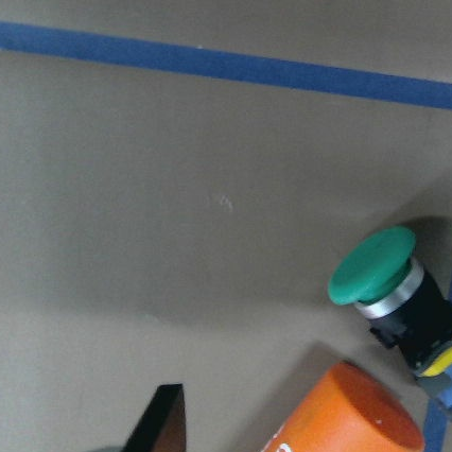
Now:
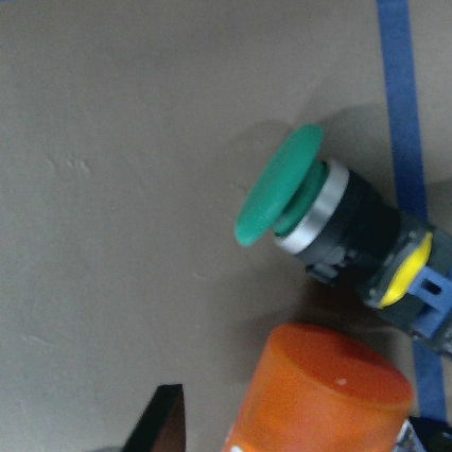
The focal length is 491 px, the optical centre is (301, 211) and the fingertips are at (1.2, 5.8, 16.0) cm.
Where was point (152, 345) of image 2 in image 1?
[234, 348]
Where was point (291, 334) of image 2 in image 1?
[345, 372]
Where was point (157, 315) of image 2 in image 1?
[245, 326]
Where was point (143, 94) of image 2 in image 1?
[288, 167]
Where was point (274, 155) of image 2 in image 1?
[371, 239]
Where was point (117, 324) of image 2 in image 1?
[214, 324]
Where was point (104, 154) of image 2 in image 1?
[247, 201]
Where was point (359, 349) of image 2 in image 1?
[394, 400]
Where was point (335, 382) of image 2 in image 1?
[373, 420]
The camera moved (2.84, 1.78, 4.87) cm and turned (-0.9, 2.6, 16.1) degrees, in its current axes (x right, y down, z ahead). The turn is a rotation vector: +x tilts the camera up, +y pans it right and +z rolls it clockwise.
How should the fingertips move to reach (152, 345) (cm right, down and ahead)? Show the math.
Match in image 1: (234, 348)
Lens distortion: small
Corrected for the turn = (234, 348) rotated by (0.9, -2.6, -16.1) degrees = (252, 357)
Shift in x = 252 - 152 = 100 px
Pixels from centre = 252 - 301 = -49 px
Depth = (focal length · move right - pixels from centre · move ahead) / shift = (491 · 2.84 - (-49) · 4.87) / 100 = (1394.44 - (-238.63)) / 100 = 1633.07 / 100 = 16.3 cm
Right of the camera = (x - centre x) · depth / focal length = (152 - 301) · 16.3 / 491 = -4.9 cm
Down from the camera = (y - centre y) · depth / focal length = (345 - 211) · 16.3 / 491 = 4.4 cm
From the fingertips = (right, down, depth) - fingertips = (-4.9, 4.4, 16.3) - (1.2, 5.8, 16.0) = (-6.1, -1.4, 0.3) cm
Between the fingers? no
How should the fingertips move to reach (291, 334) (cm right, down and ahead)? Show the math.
Match in image 1: (345, 372)
Lens distortion: small
Corrected for the turn = (345, 372) rotated by (0.9, -2.6, -16.1) degrees = (364, 348)
Shift in x = 364 - 291 = 73 px
Pixels from centre = 364 - 301 = 63 px
Depth = (focal length · move right - pixels from centre · move ahead) / shift = (491 · 2.84 - 63 · 4.87) / 73 = (1394.44 - 306.81) / 73 = 1087.63 / 73 = 14.9 cm
Right of the camera = (x - centre x) · depth / focal length = (291 - 301) · 14.9 / 491 = -0.3 cm
Down from the camera = (y - centre y) · depth / focal length = (334 - 211) · 14.9 / 491 = 3.7 cm
From the fingertips = (right, down, depth) - fingertips = (-0.3, 3.7, 14.9) - (1.2, 5.8, 16.0) = (-1.5, -2.1, -1.1) cm
Between the fingers? no
